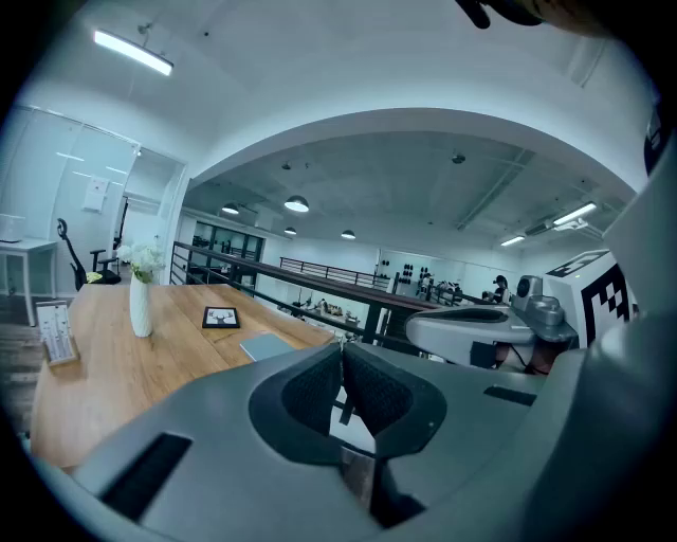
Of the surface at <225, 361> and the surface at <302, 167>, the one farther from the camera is the surface at <302, 167>.
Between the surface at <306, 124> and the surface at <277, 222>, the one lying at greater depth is the surface at <277, 222>.
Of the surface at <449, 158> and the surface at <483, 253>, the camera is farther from the surface at <483, 253>.
